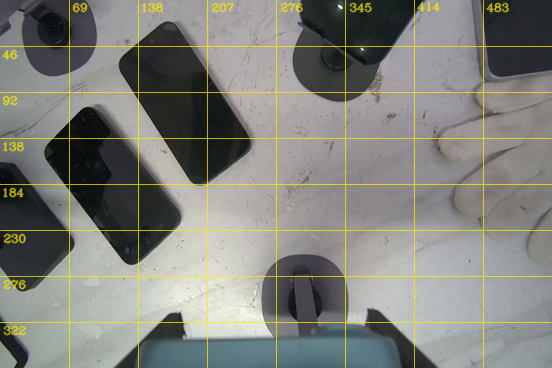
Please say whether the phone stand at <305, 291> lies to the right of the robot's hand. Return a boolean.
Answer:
True
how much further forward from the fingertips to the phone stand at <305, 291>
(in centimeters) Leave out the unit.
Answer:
7.5
